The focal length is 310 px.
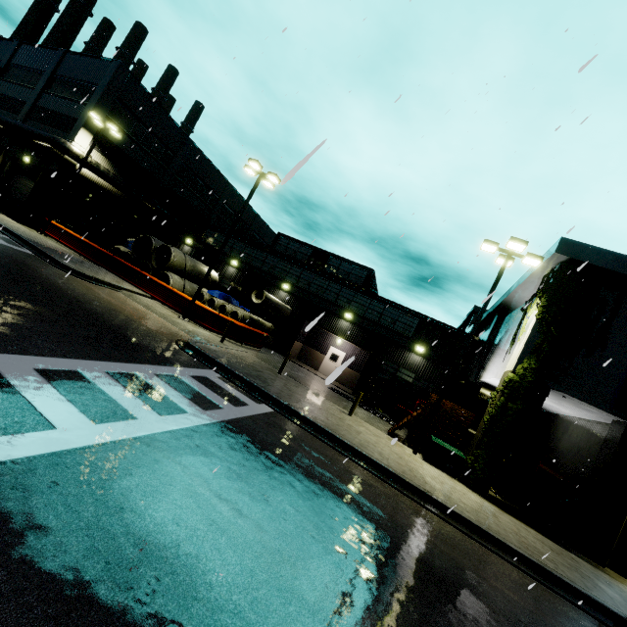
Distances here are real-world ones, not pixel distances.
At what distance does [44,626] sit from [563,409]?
65.7ft

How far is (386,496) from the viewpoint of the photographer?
26.3 ft

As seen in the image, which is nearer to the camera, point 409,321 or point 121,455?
point 121,455

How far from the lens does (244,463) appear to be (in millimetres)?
6035

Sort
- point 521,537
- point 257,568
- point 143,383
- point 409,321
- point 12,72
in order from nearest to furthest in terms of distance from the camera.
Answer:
point 257,568, point 143,383, point 521,537, point 409,321, point 12,72

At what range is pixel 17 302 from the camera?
828 centimetres

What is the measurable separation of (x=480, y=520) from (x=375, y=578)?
613 cm

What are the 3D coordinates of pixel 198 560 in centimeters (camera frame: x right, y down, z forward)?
(-128, 275, 348)

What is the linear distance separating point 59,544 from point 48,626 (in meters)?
0.74

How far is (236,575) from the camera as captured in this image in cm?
354

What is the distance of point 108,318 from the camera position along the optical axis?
11086mm

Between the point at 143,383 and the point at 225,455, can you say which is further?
the point at 143,383

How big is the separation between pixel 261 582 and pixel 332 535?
6.33 feet

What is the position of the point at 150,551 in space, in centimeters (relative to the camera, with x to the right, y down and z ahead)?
(-172, 251, 331)

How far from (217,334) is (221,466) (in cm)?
1449

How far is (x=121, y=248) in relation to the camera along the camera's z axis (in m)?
25.3

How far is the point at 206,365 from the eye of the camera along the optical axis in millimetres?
11461

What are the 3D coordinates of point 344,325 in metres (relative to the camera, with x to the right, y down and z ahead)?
(2.46, 0.98, 25.02)

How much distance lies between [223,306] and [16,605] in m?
20.6

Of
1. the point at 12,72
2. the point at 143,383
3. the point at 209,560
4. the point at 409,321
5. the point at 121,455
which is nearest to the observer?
the point at 209,560

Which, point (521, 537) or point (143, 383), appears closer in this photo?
point (143, 383)

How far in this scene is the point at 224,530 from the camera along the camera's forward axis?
4113 mm

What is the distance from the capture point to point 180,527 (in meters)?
3.80
